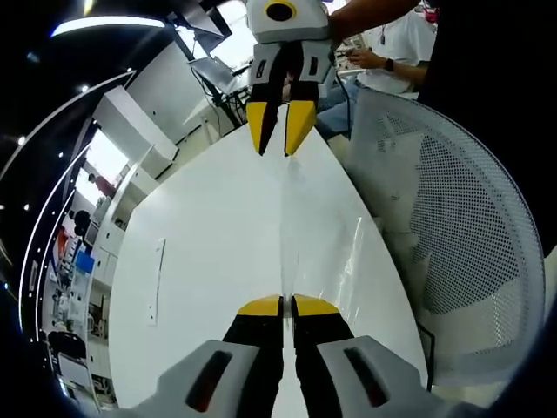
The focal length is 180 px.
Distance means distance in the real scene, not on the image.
Query: Report the point-to-point distance between the spot at pixel x=172, y=199 and the spot at pixel x=359, y=145. Answer in a sentence.
Result: The straight-line distance between the spot at pixel x=172, y=199 and the spot at pixel x=359, y=145 is 28.6 inches.
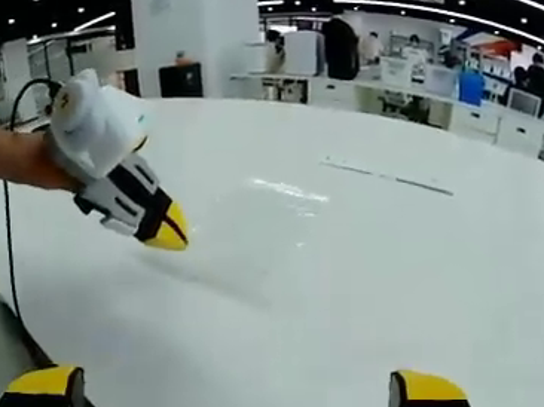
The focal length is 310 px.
Query: Report the point-to-point distance between the spot at pixel x=155, y=112 and the spot at pixel x=348, y=181. Answer in a sentence.
Result: The straight-line distance between the spot at pixel x=155, y=112 and the spot at pixel x=348, y=181 is 36.4 inches.
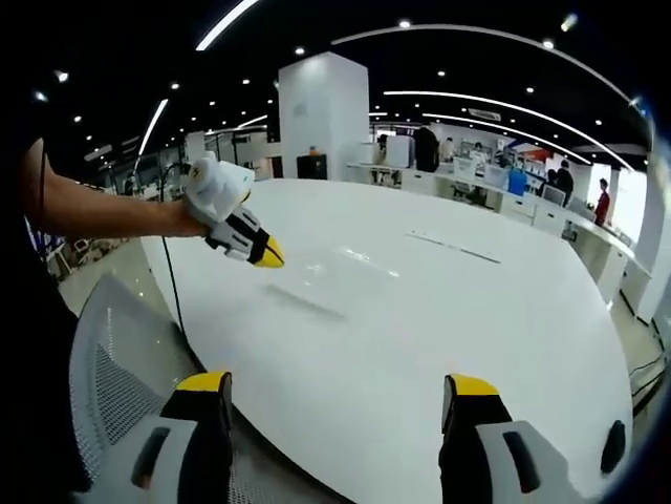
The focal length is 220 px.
Query: Report the point-to-point distance between the spot at pixel x=220, y=343 and the spot at pixel x=455, y=120. Answer in a sentence.
Result: The straight-line distance between the spot at pixel x=220, y=343 and the spot at pixel x=455, y=120 is 238.1 inches.
